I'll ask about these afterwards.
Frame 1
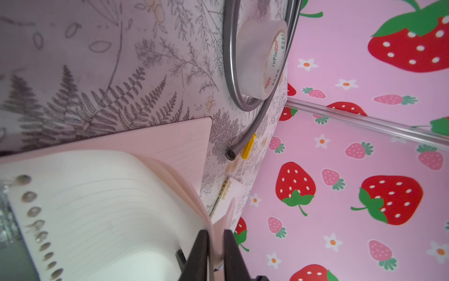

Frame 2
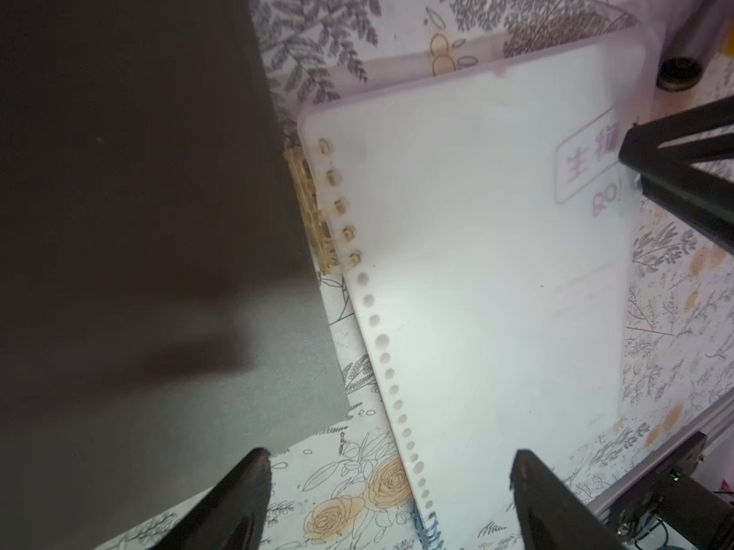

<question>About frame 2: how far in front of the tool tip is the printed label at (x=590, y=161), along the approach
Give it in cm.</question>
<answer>12.2 centimeters</answer>
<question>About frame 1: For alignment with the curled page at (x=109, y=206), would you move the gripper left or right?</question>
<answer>Left</answer>
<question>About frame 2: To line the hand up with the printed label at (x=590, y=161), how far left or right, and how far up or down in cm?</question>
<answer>Right: 10.8 centimeters, then up: 6.8 centimeters</answer>
